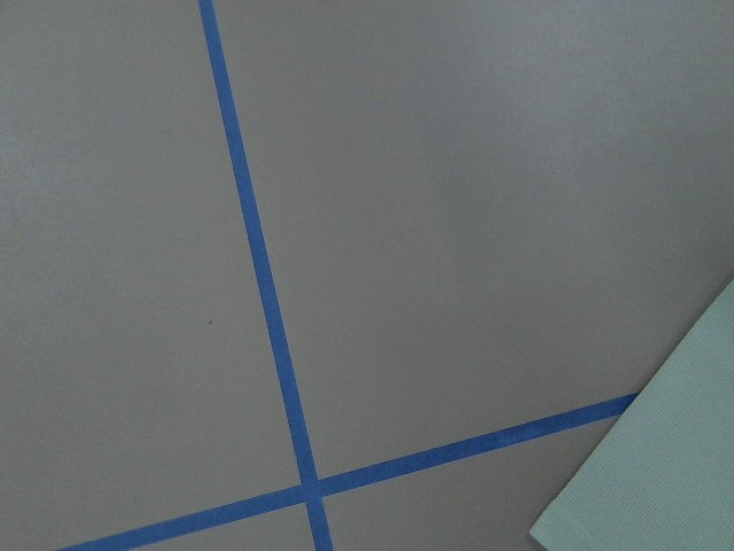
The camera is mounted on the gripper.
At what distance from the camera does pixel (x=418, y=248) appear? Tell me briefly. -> Roughly 13.6 in.
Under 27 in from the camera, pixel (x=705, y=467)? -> Yes.
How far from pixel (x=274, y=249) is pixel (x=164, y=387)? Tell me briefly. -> Somewhere around 4.3 in.
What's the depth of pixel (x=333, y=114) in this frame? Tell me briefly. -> Looks like 14.4 in.
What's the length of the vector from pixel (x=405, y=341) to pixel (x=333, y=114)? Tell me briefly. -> 6.4 in
